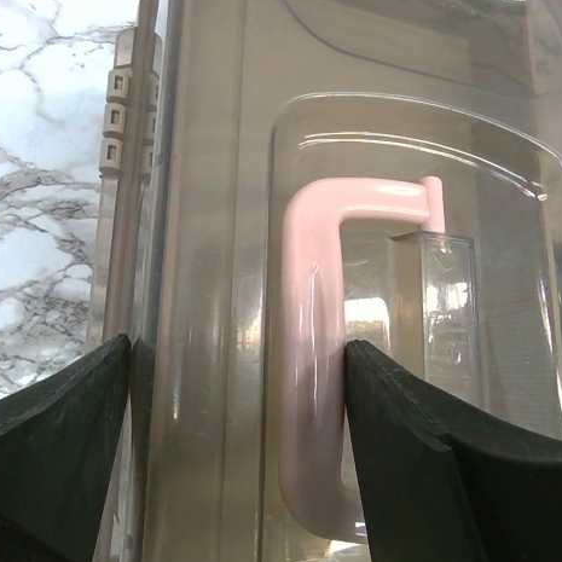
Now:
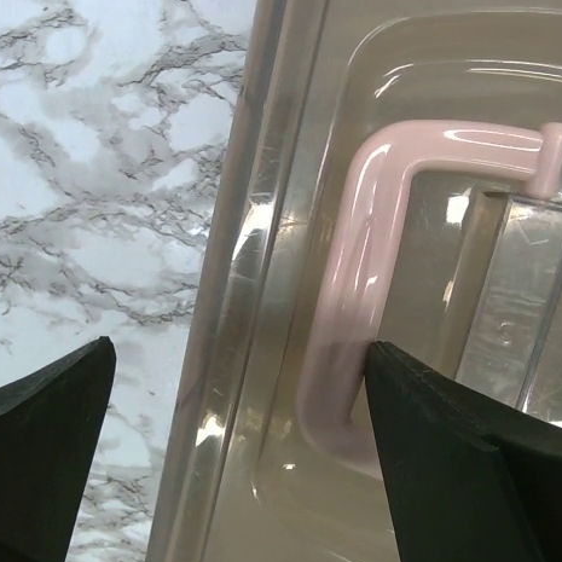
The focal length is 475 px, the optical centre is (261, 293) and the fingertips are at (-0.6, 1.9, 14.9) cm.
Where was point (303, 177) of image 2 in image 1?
[248, 229]
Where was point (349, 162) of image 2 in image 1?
[283, 217]
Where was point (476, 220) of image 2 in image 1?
[393, 262]
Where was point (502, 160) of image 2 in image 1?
[403, 206]
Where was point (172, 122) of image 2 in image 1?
out of view
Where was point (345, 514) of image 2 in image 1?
out of view
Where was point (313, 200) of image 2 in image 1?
[261, 251]
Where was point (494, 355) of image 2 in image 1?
[449, 374]
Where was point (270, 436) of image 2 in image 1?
[265, 537]
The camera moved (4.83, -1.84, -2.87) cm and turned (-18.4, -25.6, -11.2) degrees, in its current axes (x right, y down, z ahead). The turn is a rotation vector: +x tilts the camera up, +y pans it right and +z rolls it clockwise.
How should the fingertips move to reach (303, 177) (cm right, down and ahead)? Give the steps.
In image 1: (248, 229)
Lens distortion: small
With the camera's turn undone = (248, 229) rotated by (18.4, 25.6, 11.2) degrees = (519, 64)
Shift in x = 519 − 303 = 216 px
Pixels from centre = 519 − 261 = 258 px
Depth = (focal length × move right − pixels from centre × move ahead) ÷ shift = (475 × 4.83 − 258 × (-2.87)) ÷ 216 = (2294.25 − (-740.46)) ÷ 216 = 3034.71 ÷ 216 = 14.0 cm
Right of the camera = (x − centre x) × depth ÷ focal length = (303 − 261) × 14.0 ÷ 475 = 1.2 cm
Down from the camera = (y − centre y) × depth ÷ focal length = (177 − 293) × 14.0 ÷ 475 = -3.4 cm
From the fingertips = (right, down, depth) − fingertips = (1.2, -3.4, 14.0) − (-0.6, 1.9, 14.9) = (1.8, -5.3, -0.9) cm
Is that point where the fingertips would close? no
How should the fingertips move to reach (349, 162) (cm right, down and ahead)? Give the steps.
In image 1: (283, 217)
Lens distortion: small
With the camera's turn undone = (283, 217) rotated by (18.4, 25.6, 11.2) degrees = (573, 50)
Shift in x = 573 − 349 = 224 px
Pixels from centre = 573 − 261 = 312 px
Depth = (focal length × move right − pixels from centre × move ahead) ÷ shift = (475 × 4.83 − 312 × (-2.87)) ÷ 224 = (2294.25 − (-895.44)) ÷ 224 = 3189.69 ÷ 224 = 14.2 cm
Right of the camera = (x − centre x) × depth ÷ focal length = (349 − 261) × 14.2 ÷ 475 = 2.6 cm
Down from the camera = (y − centre y) × depth ÷ focal length = (162 − 293) × 14.2 ÷ 475 = -3.9 cm
From the fingertips = (right, down, depth) − fingertips = (2.6, -3.9, 14.2) − (-0.6, 1.9, 14.9) = (3.2, -5.8, -0.7) cm
Is that point where the fingertips would close? no
